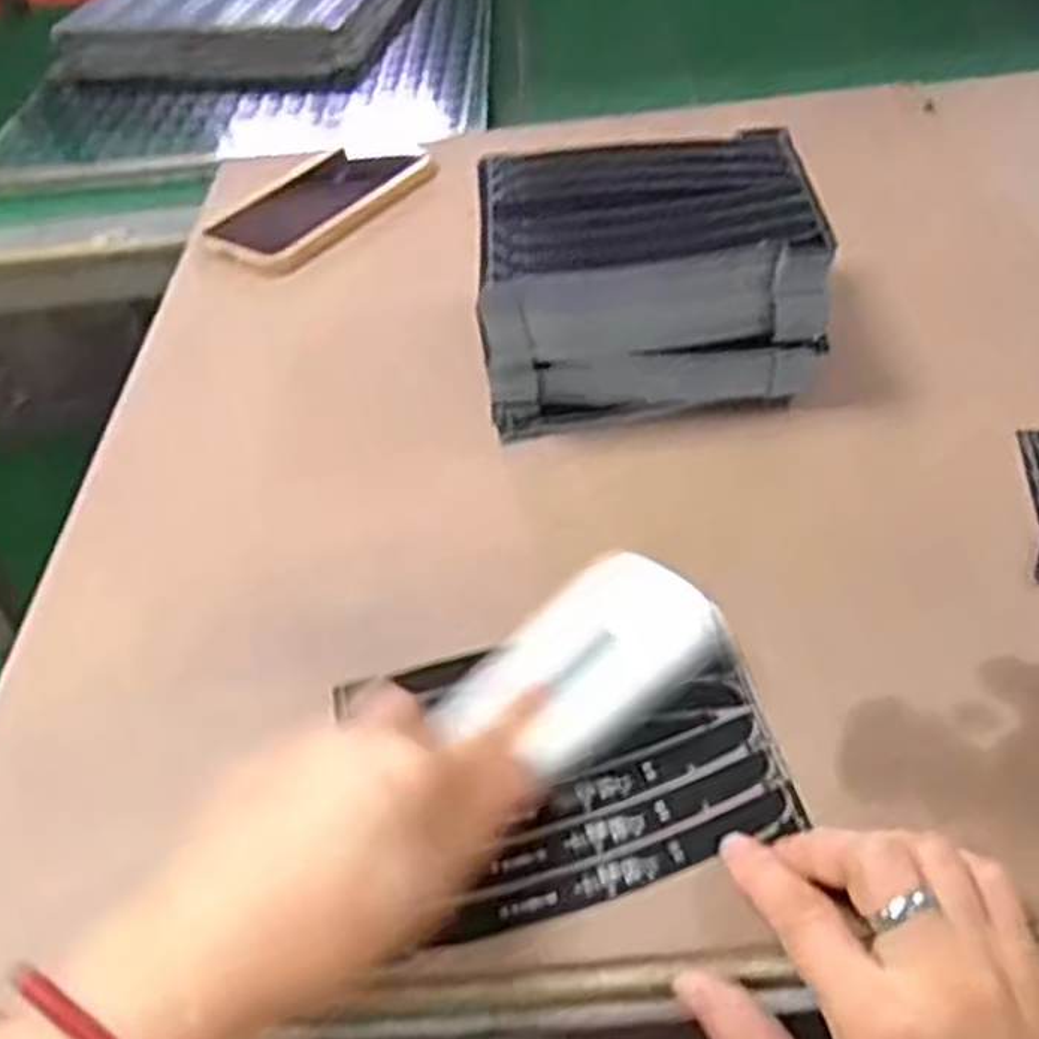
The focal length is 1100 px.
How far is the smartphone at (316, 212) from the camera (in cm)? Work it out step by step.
Opposite edges: (241, 264), (423, 151)
Real span across the line of sight ≈ 14.6 cm
Span in the image = √((423 − 241)² + (264 − 151)²) = 214 px
Depth = focal length × real span ÷ span in the image = 1100 × 14.6 ÷ 214 = 75.0 cm
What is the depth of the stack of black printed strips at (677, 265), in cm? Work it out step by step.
Opposite edges: (478, 283), (829, 283)
Real span across the line of sight ≈ 18.1 cm
Span in the image = 829 − 478 = 351 px
Depth = focal length × real span ÷ span in the image = 1100 × 18.1 ÷ 351 = 56.7 cm
